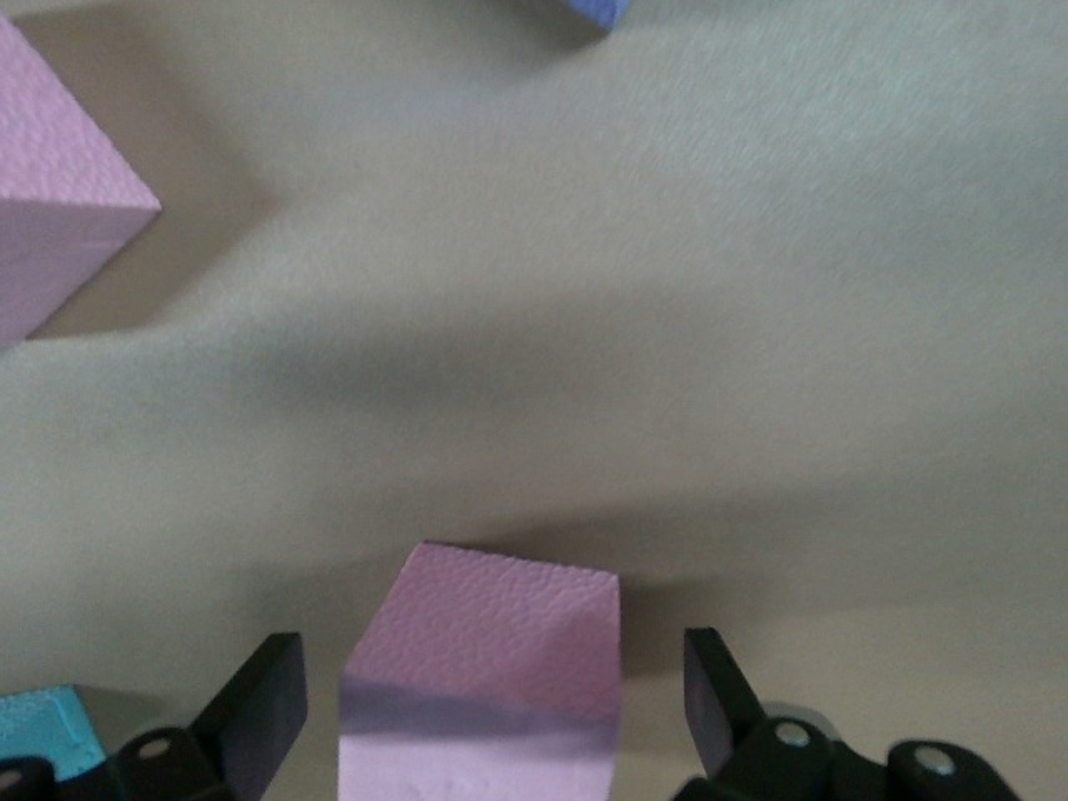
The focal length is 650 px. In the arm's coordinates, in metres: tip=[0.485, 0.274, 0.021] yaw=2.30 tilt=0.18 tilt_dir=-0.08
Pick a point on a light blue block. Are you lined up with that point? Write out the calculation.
Light blue block: pixel (45, 725)
Going straight down, the gripper lands at: (494, 638)
Gap right in the image ≈ -0.150 m
Gap up in the image ≈ -0.051 m
Image right, in the arm's axes = (cos(yaw), sin(yaw)) = (cos(2.30), sin(2.30)) = (-0.666, 0.746)
Image up, in the arm's axes = (-sin(yaw), cos(yaw)) = (-0.746, -0.666)
Move = gap right × image right + gap up × image up = -0.150 × (-0.666, 0.746) + (-0.051) × (-0.746, -0.666) = (0.138, -0.078) m
Goal = tip + move = (0.485, 0.274) + (0.138, -0.078) = (0.623, 0.196) m
Distance to move = √(0.138² + (-0.078)²) = 0.159 m
Lined up (within 0.02 m)? 0.159 ≥ 0.02, so no
